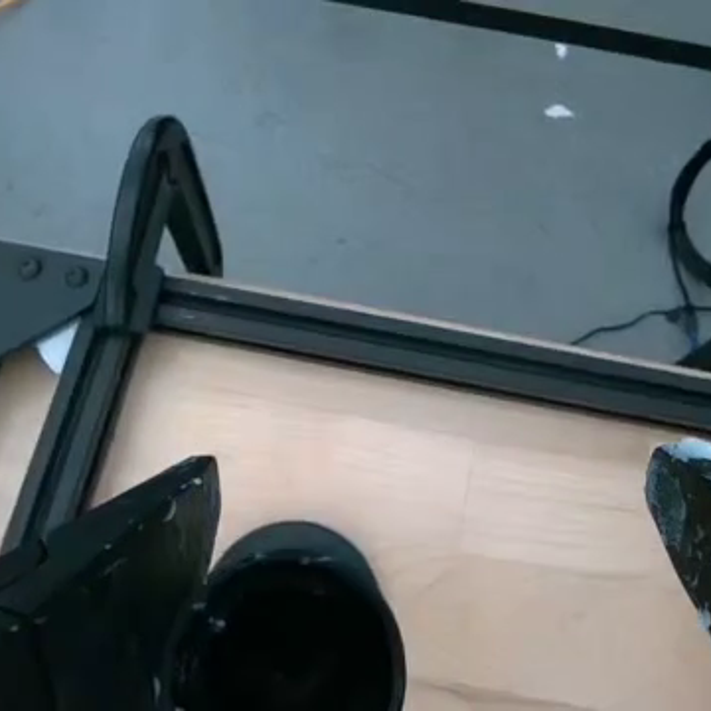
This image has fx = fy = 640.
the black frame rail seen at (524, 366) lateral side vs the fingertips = Right
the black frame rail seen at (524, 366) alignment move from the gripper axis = Right by 2.1 in, then down by 1.4 in
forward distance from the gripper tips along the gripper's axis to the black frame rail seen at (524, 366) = 6.0 in
